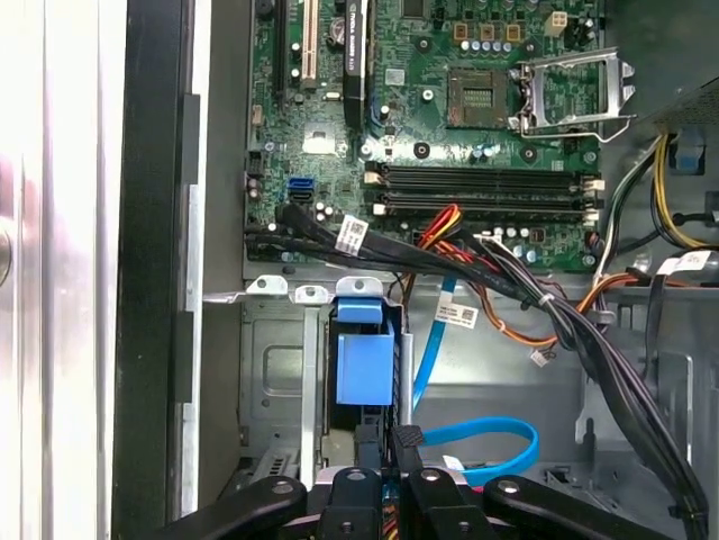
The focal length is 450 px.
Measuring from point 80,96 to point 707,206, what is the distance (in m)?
0.467

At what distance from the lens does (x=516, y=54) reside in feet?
1.021

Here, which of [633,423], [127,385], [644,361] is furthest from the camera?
[644,361]

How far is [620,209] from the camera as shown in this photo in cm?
30.8

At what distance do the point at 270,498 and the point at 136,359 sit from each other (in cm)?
7.5

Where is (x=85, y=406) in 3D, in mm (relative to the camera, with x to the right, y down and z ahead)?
(-200, 97, 326)

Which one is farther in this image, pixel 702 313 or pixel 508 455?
pixel 508 455

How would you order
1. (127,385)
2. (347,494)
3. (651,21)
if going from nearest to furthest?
(347,494), (127,385), (651,21)

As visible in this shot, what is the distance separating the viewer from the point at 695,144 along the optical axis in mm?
318

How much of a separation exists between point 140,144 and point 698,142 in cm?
36.0

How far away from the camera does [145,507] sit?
149 millimetres

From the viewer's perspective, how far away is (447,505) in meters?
0.100

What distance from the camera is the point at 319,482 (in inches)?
4.66

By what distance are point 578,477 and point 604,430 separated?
72mm

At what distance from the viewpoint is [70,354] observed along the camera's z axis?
12.85 inches

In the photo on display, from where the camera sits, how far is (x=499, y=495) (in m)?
0.106

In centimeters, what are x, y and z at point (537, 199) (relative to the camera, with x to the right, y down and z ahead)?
(12.3, -5.1, 30.2)

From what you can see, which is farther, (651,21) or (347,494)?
(651,21)

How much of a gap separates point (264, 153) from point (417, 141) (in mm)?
106

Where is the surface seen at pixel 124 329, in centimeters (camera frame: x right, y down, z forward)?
(-7.8, 1.8, 14.9)

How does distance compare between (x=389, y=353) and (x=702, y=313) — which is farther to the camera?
(x=702, y=313)

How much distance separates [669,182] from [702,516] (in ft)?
0.761

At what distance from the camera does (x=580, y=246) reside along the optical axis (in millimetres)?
311
